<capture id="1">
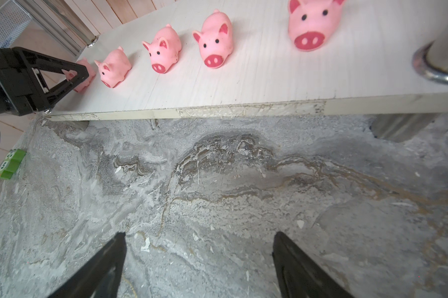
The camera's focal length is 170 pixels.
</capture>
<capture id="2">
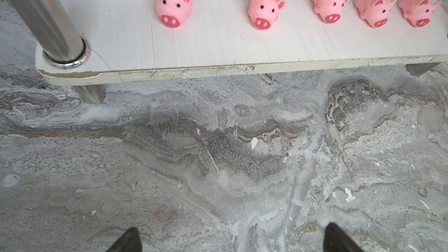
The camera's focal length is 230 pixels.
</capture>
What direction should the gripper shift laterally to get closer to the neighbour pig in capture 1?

left

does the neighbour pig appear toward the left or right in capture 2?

right

